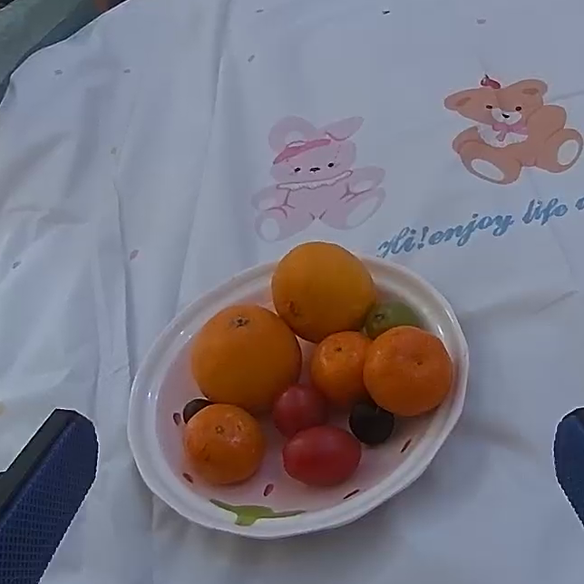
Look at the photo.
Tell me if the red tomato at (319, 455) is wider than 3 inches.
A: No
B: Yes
A
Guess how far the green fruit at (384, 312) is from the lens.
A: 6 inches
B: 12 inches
B
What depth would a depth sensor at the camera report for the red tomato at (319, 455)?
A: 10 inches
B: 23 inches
A
